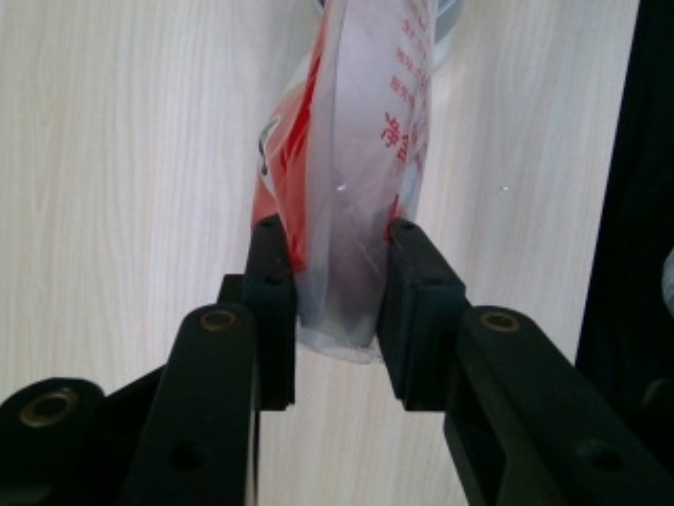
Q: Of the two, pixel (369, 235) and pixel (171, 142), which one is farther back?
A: pixel (171, 142)
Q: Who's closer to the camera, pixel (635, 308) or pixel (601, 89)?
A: pixel (601, 89)
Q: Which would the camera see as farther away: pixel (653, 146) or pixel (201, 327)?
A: pixel (653, 146)
